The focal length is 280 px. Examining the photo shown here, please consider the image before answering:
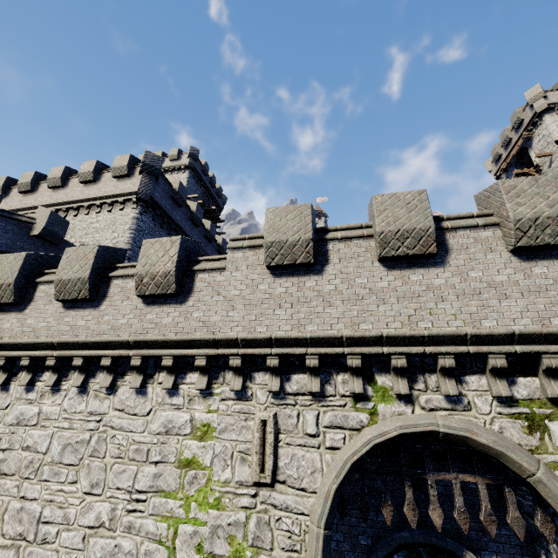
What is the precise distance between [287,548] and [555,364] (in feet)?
22.2

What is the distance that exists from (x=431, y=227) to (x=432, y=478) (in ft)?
18.9

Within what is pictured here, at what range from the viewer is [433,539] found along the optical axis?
7.05 meters

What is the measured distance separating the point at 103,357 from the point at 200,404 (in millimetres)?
3303

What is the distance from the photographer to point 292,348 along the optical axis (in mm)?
7078

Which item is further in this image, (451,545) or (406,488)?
(451,545)

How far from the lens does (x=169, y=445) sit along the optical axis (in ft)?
23.5

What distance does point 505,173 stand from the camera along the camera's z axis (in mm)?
37062

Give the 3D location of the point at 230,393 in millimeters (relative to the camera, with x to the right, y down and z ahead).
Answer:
(-1270, 3010, 7324)

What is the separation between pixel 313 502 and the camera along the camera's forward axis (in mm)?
6035

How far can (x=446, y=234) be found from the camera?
7238 mm

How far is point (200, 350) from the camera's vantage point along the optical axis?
759cm

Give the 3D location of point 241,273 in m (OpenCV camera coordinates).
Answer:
(-1.10, -0.16, 8.12)

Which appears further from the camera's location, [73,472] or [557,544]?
[73,472]

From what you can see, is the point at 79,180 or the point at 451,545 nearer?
the point at 451,545

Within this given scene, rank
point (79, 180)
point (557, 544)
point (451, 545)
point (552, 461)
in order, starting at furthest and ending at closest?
1. point (79, 180)
2. point (451, 545)
3. point (557, 544)
4. point (552, 461)

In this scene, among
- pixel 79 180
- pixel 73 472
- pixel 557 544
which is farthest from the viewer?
pixel 79 180

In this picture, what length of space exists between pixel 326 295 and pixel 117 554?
25.7 ft

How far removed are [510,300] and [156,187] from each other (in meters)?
21.9

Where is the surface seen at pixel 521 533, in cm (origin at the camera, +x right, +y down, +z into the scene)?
(487, 510, 560)

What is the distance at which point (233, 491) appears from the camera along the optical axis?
6441 millimetres

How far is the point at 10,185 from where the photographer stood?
77.6ft

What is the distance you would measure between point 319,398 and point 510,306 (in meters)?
4.83
